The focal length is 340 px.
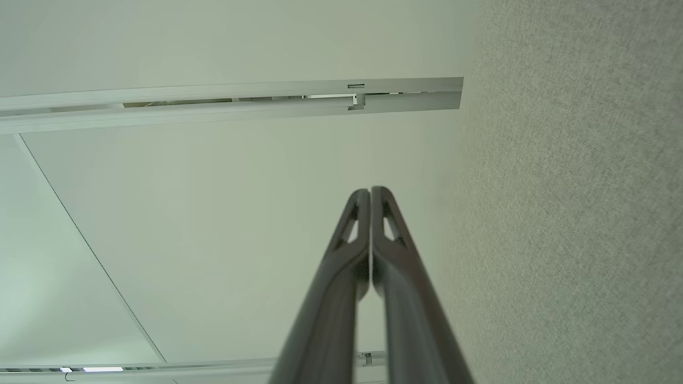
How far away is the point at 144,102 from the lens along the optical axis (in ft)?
2.314

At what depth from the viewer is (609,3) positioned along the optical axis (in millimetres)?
149

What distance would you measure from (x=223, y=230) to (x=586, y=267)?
835mm

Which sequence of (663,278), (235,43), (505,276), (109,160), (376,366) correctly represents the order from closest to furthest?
(663,278), (505,276), (235,43), (109,160), (376,366)

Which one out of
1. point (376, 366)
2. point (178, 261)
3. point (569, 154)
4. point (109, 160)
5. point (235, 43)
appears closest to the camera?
point (569, 154)

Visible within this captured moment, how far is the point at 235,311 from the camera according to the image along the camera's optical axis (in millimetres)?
1083

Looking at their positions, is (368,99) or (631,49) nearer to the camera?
(631,49)

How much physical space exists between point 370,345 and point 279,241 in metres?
0.623

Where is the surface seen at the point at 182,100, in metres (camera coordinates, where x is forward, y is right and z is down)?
(0.706, -0.326, -0.188)

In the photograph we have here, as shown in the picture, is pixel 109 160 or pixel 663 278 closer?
pixel 663 278

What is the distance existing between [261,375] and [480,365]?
1125 mm

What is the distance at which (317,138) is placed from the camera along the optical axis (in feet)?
2.510

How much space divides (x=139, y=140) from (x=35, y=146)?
23.3cm

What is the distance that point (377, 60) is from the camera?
2.174ft

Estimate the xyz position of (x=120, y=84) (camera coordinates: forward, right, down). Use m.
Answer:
(0.704, -0.454, -0.222)

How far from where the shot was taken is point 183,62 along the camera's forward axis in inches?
26.62

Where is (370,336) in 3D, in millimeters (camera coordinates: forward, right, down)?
(1245, 105, 516)

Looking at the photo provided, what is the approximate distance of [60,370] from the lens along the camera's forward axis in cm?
129.4

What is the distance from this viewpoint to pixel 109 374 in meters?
1.289

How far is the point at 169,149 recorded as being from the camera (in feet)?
2.484

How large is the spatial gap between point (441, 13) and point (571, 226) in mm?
547

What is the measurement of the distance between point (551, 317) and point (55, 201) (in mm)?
1031

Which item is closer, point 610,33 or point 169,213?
point 610,33
